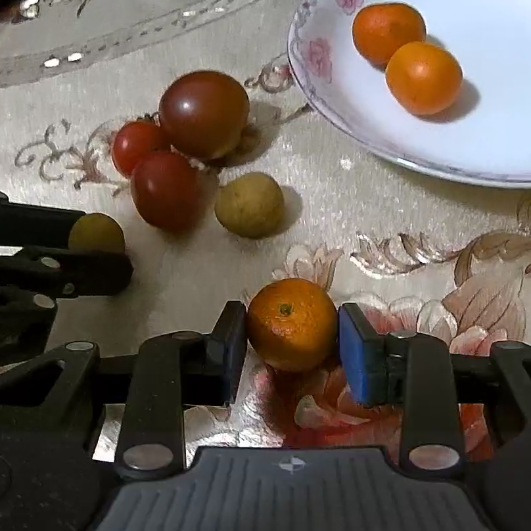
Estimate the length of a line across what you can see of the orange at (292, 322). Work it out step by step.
Real span ≈ 2.8 cm
Opposite edges: (292, 278), (292, 374)
Apparent span = 374 − 278 = 96 px
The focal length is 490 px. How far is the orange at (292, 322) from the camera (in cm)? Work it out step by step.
Depth = focal length × real span / apparent span = 490 × 2.8 / 96 = 14.3 cm
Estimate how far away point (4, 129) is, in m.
0.277
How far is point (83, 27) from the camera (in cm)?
32.7
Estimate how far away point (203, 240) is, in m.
0.206
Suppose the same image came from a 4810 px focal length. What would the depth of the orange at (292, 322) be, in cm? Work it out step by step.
Depth = focal length × real span / apparent span = 4810 × 2.8 / 96 = 140.3 cm
